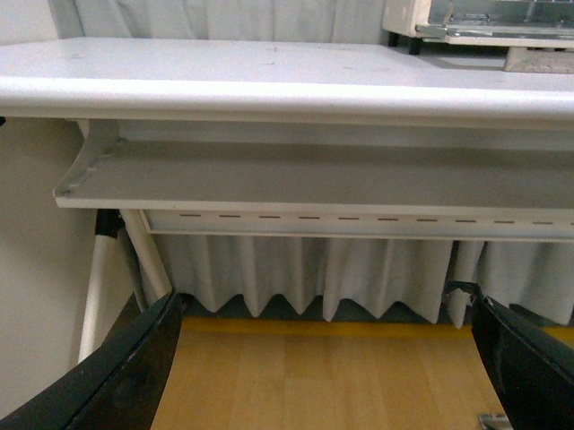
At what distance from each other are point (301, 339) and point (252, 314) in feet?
0.488

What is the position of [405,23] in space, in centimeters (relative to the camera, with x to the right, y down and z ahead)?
(20.4, -33.6, 60.7)

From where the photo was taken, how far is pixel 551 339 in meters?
0.079

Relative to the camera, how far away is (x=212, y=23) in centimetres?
77.7

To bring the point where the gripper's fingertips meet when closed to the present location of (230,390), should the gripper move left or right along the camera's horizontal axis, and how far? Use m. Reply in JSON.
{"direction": "left", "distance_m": 0.137}

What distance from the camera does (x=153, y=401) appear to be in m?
0.084

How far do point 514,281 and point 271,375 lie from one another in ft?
2.188

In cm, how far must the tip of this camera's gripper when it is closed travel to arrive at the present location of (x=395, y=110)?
26.4

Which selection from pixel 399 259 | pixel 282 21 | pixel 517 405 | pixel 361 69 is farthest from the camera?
pixel 399 259

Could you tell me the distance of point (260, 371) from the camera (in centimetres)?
84.1

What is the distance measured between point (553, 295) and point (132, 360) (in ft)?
3.450

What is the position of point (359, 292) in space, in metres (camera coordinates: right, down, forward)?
(0.195, 0.194, 0.962)

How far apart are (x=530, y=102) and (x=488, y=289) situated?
73.2 centimetres

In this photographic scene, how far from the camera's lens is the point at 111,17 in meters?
0.763

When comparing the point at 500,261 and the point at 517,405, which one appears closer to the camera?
the point at 517,405

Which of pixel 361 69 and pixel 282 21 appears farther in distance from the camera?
pixel 282 21

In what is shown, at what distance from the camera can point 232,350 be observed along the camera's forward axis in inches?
34.08

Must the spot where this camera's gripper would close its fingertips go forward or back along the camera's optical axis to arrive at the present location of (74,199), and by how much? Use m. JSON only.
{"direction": "forward", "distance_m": 0.503}

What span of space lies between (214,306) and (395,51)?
2.435 ft

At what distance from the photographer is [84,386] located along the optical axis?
0.065 m

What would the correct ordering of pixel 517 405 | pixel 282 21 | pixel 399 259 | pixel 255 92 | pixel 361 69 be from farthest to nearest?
pixel 399 259 > pixel 282 21 > pixel 361 69 > pixel 255 92 > pixel 517 405

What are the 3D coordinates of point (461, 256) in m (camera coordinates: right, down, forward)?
(0.432, 0.090, 0.881)

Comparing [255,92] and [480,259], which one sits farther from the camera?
[480,259]

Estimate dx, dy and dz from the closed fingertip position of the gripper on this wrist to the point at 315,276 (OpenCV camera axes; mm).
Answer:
(66, 126, 840)

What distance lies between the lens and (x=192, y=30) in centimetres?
78.6

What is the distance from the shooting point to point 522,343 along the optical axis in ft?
0.258

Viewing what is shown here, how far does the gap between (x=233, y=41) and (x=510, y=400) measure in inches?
32.17
